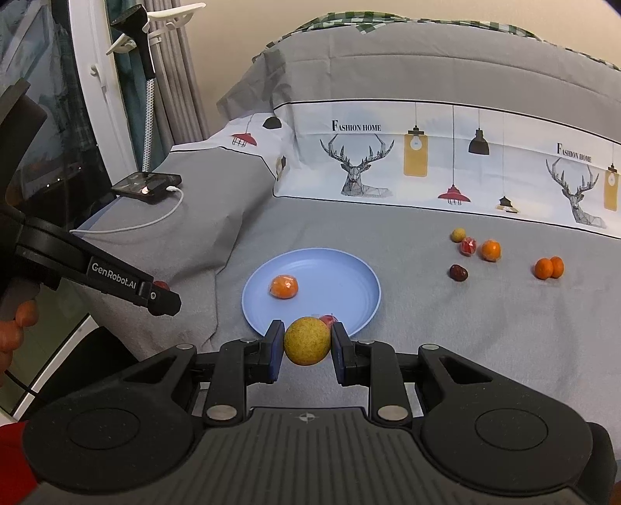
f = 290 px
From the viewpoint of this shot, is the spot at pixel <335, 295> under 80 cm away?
Yes.
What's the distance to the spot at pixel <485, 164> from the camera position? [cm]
59.4 cm.
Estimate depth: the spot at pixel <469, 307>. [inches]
14.6 in.
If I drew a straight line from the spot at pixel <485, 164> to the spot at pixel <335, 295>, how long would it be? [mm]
521 mm.
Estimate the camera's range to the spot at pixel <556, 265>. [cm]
36.9 cm.
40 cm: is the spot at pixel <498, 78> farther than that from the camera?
Yes.
